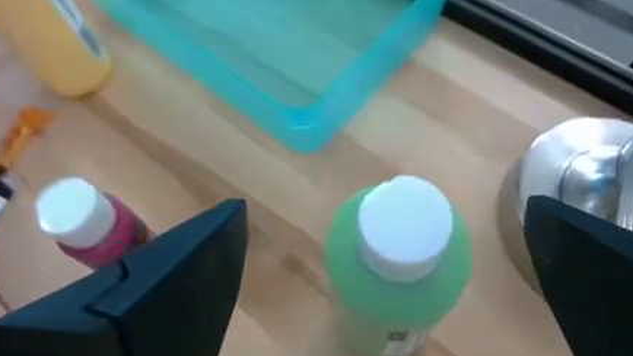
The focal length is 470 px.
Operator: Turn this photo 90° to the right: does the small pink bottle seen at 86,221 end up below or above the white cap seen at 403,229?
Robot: above
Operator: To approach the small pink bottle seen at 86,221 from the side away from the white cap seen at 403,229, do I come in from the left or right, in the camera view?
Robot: left
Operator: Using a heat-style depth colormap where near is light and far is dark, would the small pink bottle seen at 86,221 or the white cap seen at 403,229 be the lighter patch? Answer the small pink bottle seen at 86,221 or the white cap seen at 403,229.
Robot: the white cap
